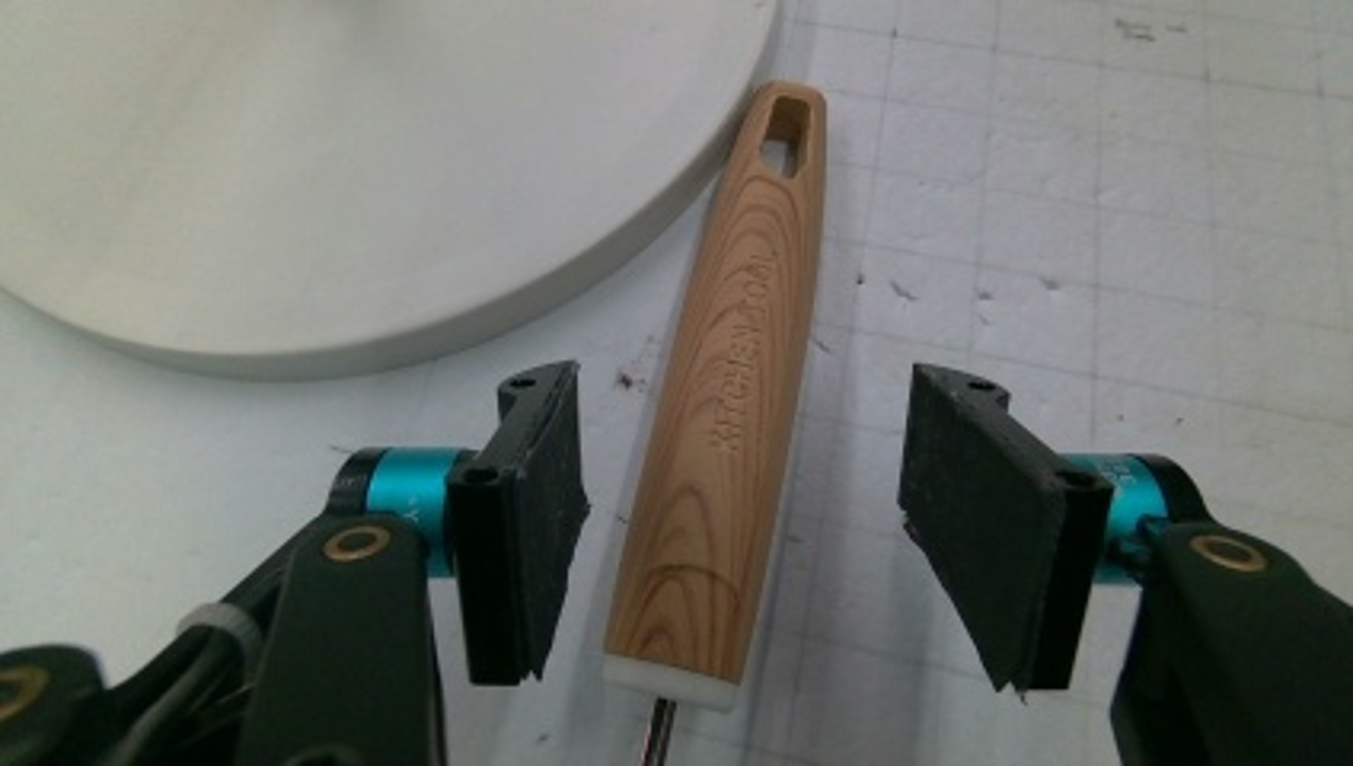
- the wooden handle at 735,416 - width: 0.9 inches.
